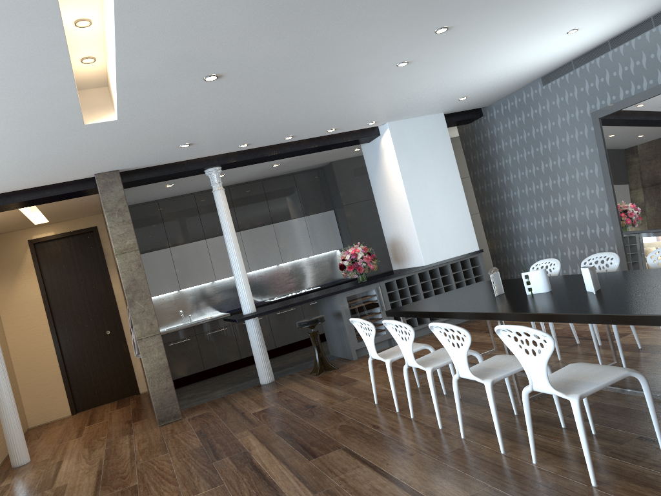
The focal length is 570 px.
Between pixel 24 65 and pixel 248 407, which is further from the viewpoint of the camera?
pixel 248 407

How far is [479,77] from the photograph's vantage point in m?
6.74

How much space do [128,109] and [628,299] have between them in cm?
395

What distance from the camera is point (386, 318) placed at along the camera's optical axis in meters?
7.72

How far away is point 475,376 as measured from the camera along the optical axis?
11.7ft

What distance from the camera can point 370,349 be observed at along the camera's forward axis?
505 centimetres

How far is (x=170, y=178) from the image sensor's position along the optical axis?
24.4 ft

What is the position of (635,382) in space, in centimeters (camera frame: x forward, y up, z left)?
(408, -95, -217)

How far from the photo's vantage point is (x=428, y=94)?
6939 mm

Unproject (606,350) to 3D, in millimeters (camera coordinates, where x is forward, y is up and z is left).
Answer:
(5023, -898, -2421)

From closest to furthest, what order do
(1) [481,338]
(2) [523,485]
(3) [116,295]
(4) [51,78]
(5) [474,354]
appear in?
(2) [523,485] < (4) [51,78] < (5) [474,354] < (1) [481,338] < (3) [116,295]

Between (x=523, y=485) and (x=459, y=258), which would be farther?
(x=459, y=258)

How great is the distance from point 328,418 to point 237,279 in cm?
284

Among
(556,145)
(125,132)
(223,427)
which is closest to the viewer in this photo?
(125,132)

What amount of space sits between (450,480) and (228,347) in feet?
20.7

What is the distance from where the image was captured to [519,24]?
202 inches

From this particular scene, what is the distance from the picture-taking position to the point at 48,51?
3.38 meters

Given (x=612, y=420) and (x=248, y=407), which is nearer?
(x=612, y=420)

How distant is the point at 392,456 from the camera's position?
386 centimetres

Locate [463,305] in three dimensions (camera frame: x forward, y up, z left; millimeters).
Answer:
(4755, -480, -1107)

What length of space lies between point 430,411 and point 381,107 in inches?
152

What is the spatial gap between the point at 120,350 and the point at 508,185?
6.68 meters

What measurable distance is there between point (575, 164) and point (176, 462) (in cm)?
592
